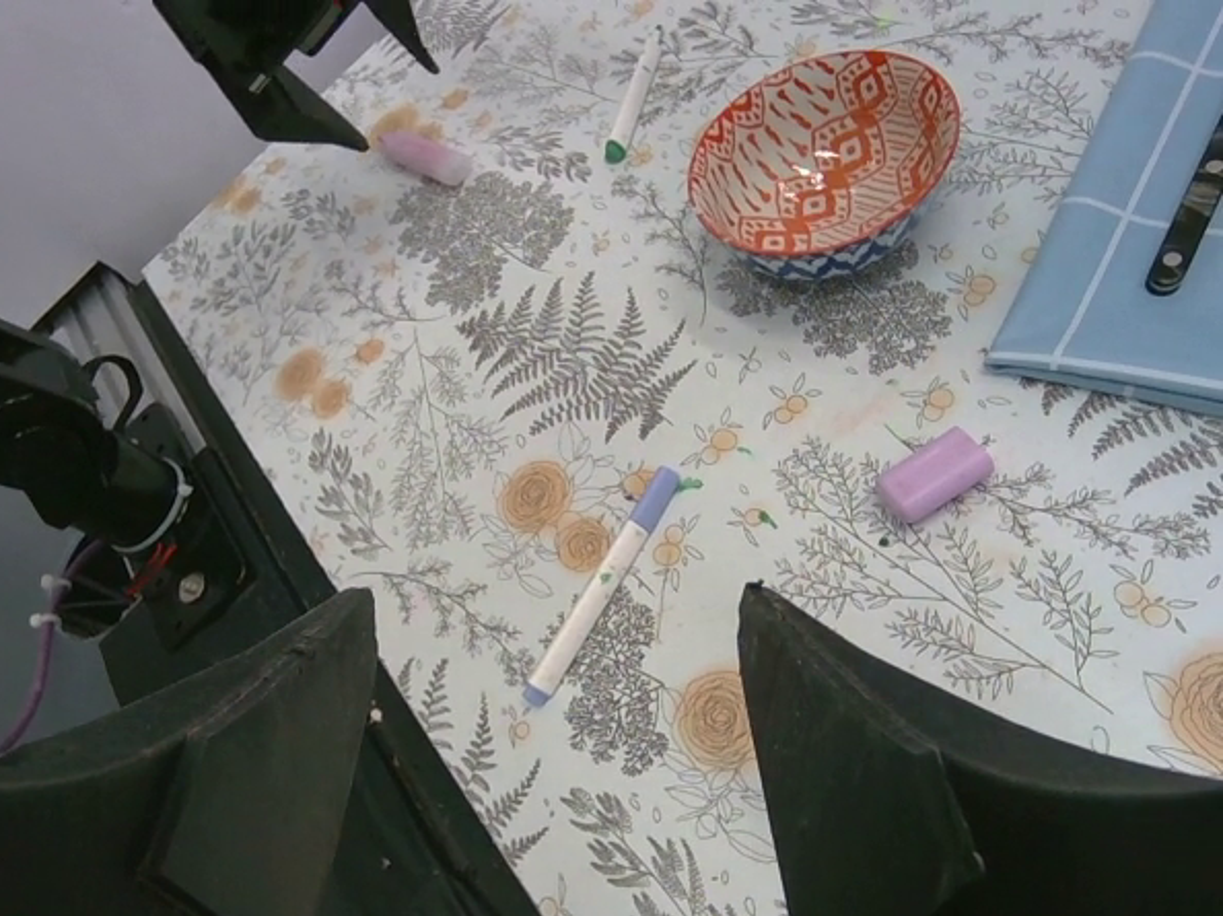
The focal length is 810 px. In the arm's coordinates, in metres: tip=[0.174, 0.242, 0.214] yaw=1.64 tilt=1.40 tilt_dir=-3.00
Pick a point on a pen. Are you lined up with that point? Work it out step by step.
Pen: pixel (571, 637)
Going straight down, the gripper lands at: (776, 785)
Offset right in the image ~ -0.082 m
Offset up in the image ~ 0.068 m
Image right, in the arm's axes = (cos(yaw), sin(yaw)) = (cos(1.64), sin(1.64)) = (-0.069, 0.998)
Image up, in the arm's axes = (-sin(yaw), cos(yaw)) = (-0.998, -0.069)
Move = offset right * image right + offset up * image up = -0.082 * (-0.069, 0.998) + 0.068 * (-0.998, -0.069) = (-0.062, -0.087) m
Goal = tip + move = (0.174, 0.242) + (-0.062, -0.087) = (0.112, 0.155) m
Length of the move = sqrt((-0.062)**2 + (-0.087)**2) = 0.107 m
Lined up (within 0.02 m)? 0.107 >= 0.02, so no
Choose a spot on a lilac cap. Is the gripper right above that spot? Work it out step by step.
Lilac cap: pixel (950, 464)
Going straight down, the gripper lands at: (776, 785)
Offset right in the image ~ 0.085 m
Offset up in the image ~ 0.109 m
Image right, in the arm's axes = (cos(yaw), sin(yaw)) = (cos(1.64), sin(1.64)) = (-0.069, 0.998)
Image up, in the arm's axes = (-sin(yaw), cos(yaw)) = (-0.998, -0.069)
Move = offset right * image right + offset up * image up = 0.085 * (-0.069, 0.998) + 0.109 * (-0.998, -0.069) = (-0.115, 0.077) m
Goal = tip + move = (0.174, 0.242) + (-0.115, 0.077) = (0.059, 0.319) m
Length of the move = sqrt((-0.115)**2 + 0.077**2) = 0.138 m
Lined up (within 0.02 m)? 0.138 >= 0.02, so no
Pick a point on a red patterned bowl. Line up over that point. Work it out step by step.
Red patterned bowl: pixel (814, 173)
Going straight down, the gripper lands at: (776, 785)
Offset right in the image ~ 0.060 m
Offset up in the image ~ 0.287 m
Image right, in the arm's axes = (cos(yaw), sin(yaw)) = (cos(1.64), sin(1.64)) = (-0.069, 0.998)
Image up, in the arm's axes = (-sin(yaw), cos(yaw)) = (-0.998, -0.069)
Move = offset right * image right + offset up * image up = 0.060 * (-0.069, 0.998) + 0.287 * (-0.998, -0.069) = (-0.291, 0.040) m
Goal = tip + move = (0.174, 0.242) + (-0.291, 0.040) = (-0.117, 0.282) m
Length of the move = sqrt((-0.291)**2 + 0.040**2) = 0.294 m
Lined up before moving (within 0.02 m)? 0.294 >= 0.02, so no
